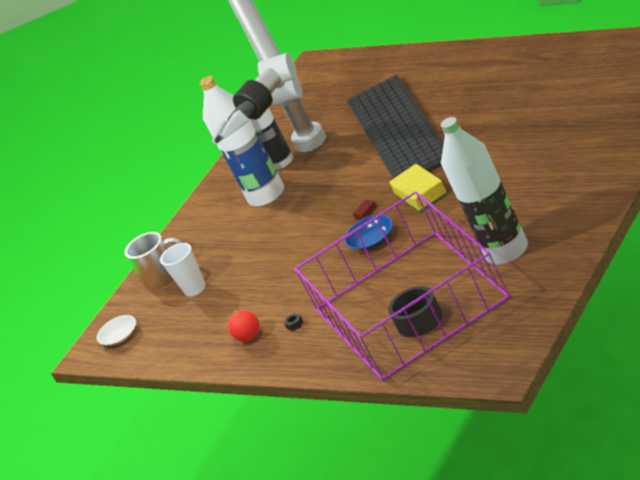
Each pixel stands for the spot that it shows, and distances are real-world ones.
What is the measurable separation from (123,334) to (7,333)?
1599mm

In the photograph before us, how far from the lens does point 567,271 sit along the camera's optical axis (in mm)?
3596

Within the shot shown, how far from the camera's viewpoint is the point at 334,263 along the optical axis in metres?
3.94

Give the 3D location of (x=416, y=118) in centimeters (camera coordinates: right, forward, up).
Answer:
(21.1, 422.3, 26.6)

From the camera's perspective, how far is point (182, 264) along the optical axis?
4.00 meters

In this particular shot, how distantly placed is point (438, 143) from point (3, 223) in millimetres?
2363

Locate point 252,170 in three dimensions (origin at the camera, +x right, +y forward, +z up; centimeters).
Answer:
(-14.6, 418.4, 15.1)

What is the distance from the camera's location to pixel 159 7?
6920mm

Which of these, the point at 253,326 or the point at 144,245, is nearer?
the point at 253,326

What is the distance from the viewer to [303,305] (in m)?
3.86

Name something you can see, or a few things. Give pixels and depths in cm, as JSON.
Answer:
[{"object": "sponge", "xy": [418, 184], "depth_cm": 396.7}]

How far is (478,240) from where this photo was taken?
12.115 feet

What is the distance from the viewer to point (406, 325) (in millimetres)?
3615

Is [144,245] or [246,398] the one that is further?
[246,398]

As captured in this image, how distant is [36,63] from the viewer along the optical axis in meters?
6.97

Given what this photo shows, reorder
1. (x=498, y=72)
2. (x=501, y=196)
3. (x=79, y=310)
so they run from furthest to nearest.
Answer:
(x=79, y=310) → (x=498, y=72) → (x=501, y=196)

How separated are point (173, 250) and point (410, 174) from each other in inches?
20.57

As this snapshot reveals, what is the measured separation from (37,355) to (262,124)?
1439 millimetres
